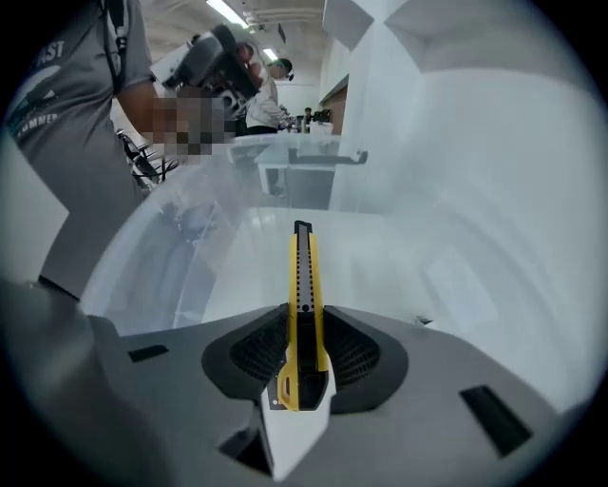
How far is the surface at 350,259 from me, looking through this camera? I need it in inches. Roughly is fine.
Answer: Around 16 inches
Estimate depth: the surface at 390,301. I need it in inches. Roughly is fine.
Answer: Around 12 inches
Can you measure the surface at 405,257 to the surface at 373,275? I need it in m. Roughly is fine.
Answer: Around 0.14 meters
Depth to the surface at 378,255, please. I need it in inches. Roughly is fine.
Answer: Around 16 inches
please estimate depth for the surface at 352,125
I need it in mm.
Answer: Around 488 millimeters
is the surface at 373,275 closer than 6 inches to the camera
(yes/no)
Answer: No
